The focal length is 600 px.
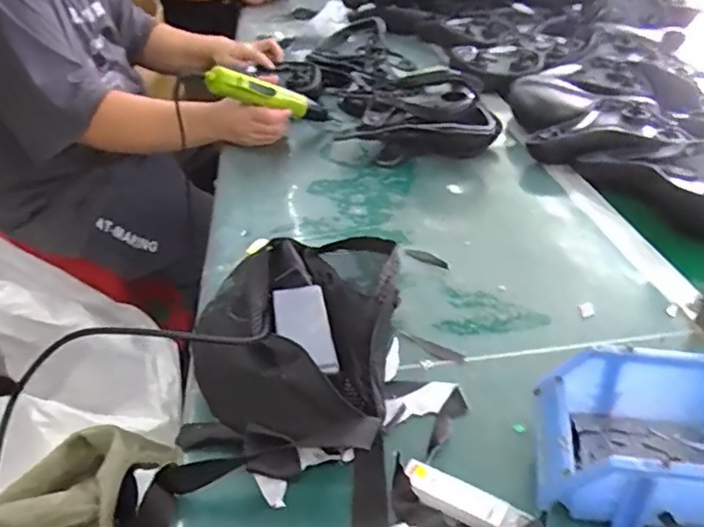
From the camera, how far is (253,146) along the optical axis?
1.131 meters

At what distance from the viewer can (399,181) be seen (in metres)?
0.940

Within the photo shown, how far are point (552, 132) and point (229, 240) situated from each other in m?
0.530

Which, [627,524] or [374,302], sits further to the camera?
[374,302]

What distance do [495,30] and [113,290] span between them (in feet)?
3.809

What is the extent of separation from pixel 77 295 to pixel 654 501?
121.7 cm

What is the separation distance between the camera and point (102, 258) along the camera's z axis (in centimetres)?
130.8

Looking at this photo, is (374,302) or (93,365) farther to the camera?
(93,365)

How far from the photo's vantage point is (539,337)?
23.85 inches

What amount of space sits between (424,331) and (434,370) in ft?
0.188

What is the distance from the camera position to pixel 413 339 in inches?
23.91

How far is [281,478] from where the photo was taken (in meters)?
0.469

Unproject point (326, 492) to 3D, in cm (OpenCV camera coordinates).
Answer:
(-1.9, 17.5, 46.1)

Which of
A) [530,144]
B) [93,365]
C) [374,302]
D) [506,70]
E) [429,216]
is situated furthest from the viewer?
[506,70]

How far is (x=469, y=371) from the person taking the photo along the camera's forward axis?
1.852 ft

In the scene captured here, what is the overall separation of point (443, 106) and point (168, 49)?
2.842 feet

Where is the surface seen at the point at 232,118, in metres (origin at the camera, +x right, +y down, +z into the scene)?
(-0.209, -0.255, 1.073)

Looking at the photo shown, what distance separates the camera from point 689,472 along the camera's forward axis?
1.230 ft

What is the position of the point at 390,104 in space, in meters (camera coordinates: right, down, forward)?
(0.069, -0.283, 1.074)

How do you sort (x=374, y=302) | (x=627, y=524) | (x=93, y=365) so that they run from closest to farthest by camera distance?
(x=627, y=524) → (x=374, y=302) → (x=93, y=365)

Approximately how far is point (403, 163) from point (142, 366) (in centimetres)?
64.5

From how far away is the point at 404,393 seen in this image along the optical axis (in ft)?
1.784

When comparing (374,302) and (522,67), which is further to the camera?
(522,67)
